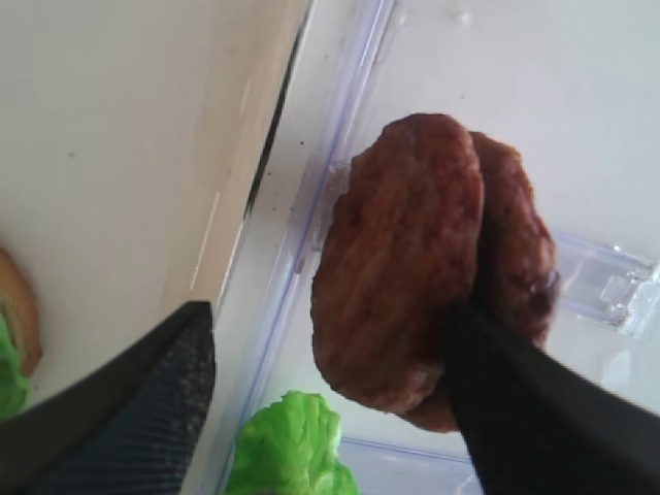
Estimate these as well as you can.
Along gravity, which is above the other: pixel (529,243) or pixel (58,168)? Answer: pixel (529,243)
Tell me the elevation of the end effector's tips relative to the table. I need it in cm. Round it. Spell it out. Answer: nine centimetres
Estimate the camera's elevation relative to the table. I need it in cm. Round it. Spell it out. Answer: nineteen centimetres
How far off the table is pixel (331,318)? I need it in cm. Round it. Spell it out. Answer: eight centimetres
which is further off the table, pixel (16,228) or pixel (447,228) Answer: pixel (447,228)
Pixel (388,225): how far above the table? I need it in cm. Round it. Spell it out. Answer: eight centimetres
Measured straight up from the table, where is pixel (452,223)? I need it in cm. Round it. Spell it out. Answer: nine centimetres
